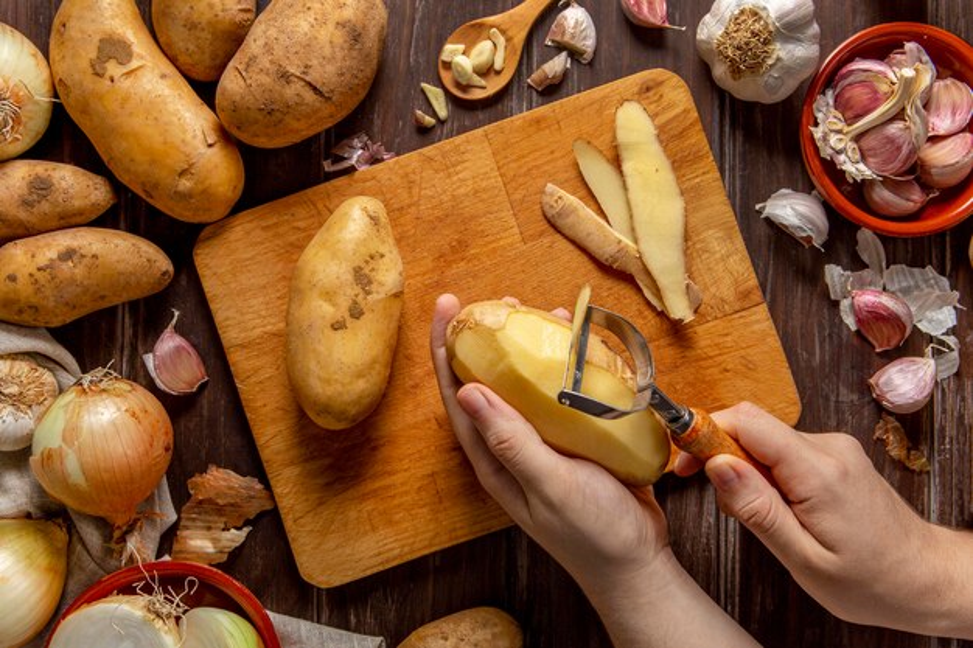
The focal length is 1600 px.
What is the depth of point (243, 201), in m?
0.900
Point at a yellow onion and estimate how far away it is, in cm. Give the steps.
Pixel: (103, 446)
Opposite edges: (81, 512), (125, 379)
Span in the image = √((125 - 81)² + (512 - 379)²) = 140 px
Actual span ≈ 7.4 cm
Distance = focal length · actual span / span in the image = 1600 · 7.4 / 140 = 84.6 cm
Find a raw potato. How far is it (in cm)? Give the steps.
Pixel: (345, 314)
Opposite edges: (330, 426), (361, 196)
Span in the image = √((361 - 330)² + (426 - 196)²) = 232 px
Actual span ≈ 12.2 cm
Distance = focal length · actual span / span in the image = 1600 · 12.2 / 232 = 84.1 cm
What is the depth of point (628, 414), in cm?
77.7
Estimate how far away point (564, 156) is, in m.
0.886
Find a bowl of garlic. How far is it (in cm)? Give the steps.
Pixel: (894, 129)
Opposite edges: (892, 24), (894, 235)
Span in the image = √((894 - 892)² + (235 - 24)²) = 211 px
Actual span ≈ 11.5 cm
Distance = focal length · actual span / span in the image = 1600 · 11.5 / 211 = 87.2 cm
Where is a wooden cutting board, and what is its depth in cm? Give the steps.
Pixel: (470, 261)
Opposite edges: (255, 434), (721, 182)
Span in the image = √((721 - 255)² + (434 - 182)²) = 530 px
Actual span ≈ 29.3 cm
Distance = focal length · actual span / span in the image = 1600 · 29.3 / 530 = 88.5 cm
